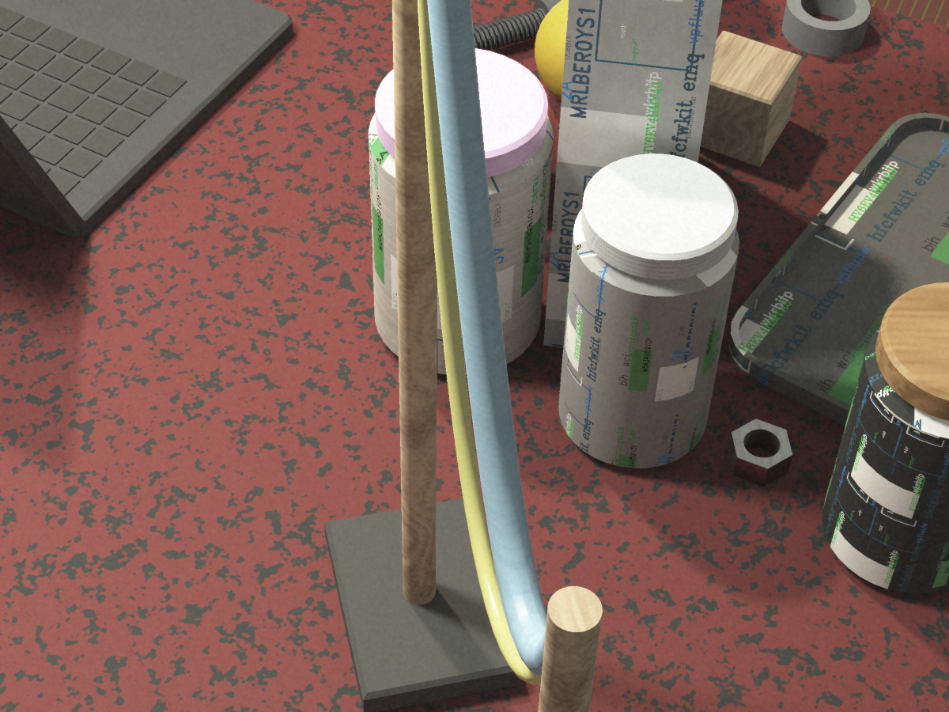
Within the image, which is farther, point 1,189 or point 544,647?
point 1,189

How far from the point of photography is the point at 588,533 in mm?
784

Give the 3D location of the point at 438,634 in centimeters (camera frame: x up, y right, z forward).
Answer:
(-11.6, -1.5, 73.0)

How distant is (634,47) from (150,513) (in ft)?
0.97

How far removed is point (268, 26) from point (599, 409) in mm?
355

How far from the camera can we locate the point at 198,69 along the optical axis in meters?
0.98

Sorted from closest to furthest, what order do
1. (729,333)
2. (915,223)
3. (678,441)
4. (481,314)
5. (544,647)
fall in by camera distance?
(544,647)
(481,314)
(678,441)
(729,333)
(915,223)

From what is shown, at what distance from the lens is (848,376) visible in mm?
846

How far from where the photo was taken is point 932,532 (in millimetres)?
726

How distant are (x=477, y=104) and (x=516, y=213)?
300 millimetres

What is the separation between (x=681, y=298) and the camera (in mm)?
720

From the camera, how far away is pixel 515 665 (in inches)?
20.20

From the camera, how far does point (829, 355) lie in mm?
855

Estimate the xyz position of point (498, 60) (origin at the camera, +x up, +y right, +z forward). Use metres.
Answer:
(0.132, 0.011, 0.783)

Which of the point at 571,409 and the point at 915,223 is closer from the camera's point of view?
the point at 571,409

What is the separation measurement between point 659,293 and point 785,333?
16.7 centimetres

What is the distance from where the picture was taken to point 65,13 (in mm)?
1009
